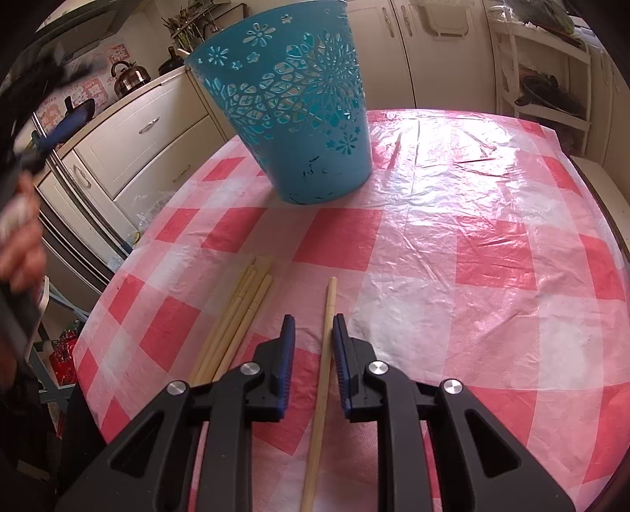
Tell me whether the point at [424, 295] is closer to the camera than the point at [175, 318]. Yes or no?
Yes.

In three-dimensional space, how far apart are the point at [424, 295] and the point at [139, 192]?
120.3 centimetres.

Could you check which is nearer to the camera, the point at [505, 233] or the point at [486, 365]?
The point at [486, 365].

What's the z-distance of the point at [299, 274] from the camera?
15.9 centimetres.

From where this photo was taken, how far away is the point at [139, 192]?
86.8 centimetres.

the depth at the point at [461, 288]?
11.5 centimetres.

